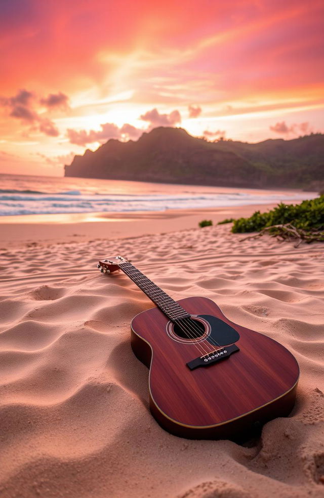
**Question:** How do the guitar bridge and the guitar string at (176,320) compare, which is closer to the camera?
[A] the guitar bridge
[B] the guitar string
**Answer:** A

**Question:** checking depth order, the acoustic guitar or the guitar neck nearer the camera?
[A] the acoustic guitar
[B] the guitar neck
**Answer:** A

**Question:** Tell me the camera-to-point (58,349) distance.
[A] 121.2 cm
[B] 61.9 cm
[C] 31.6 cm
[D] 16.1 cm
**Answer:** A

